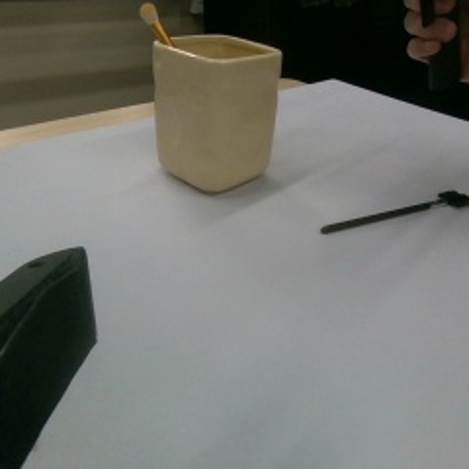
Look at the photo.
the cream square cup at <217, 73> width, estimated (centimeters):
10
